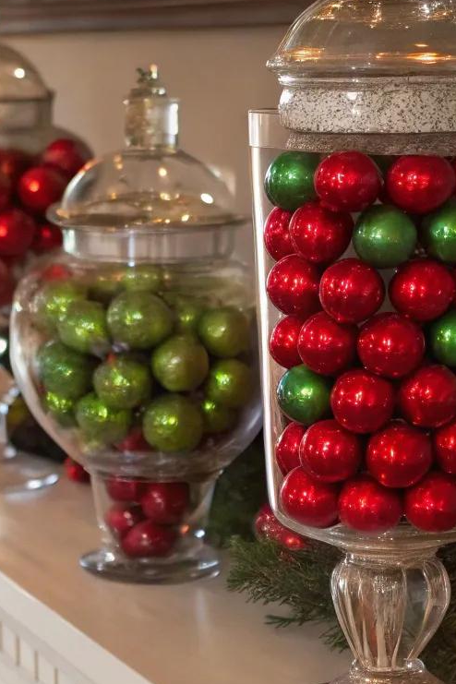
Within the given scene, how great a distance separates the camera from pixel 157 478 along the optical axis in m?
1.06

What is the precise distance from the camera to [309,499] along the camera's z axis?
2.56 ft

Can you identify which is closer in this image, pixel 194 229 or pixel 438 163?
pixel 438 163

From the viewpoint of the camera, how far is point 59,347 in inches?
41.2

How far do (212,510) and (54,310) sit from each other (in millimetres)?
186

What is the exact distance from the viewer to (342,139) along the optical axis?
748 millimetres

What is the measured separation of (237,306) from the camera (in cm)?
105

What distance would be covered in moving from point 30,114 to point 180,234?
1.04 ft

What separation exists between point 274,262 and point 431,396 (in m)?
0.11

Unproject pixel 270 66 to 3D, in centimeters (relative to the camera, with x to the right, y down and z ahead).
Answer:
(2, -13, 78)

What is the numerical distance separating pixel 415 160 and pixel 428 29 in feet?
0.22

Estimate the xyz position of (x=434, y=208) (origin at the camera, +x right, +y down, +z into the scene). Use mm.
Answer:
(93, -61, 744)

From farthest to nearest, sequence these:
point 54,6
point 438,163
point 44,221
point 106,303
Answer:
point 54,6 → point 44,221 → point 106,303 → point 438,163

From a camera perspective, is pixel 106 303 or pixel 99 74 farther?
pixel 99 74

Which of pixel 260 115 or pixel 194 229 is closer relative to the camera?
pixel 260 115

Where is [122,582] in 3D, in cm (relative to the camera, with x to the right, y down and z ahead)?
(-7, 15, 106)

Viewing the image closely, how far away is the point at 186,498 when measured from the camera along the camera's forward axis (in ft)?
3.55

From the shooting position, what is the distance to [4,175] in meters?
1.27

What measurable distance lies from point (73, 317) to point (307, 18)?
32 cm

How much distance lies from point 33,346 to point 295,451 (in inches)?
12.8

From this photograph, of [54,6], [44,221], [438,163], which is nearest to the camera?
[438,163]

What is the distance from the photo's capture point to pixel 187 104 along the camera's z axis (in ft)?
4.96

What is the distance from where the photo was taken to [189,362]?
101 cm
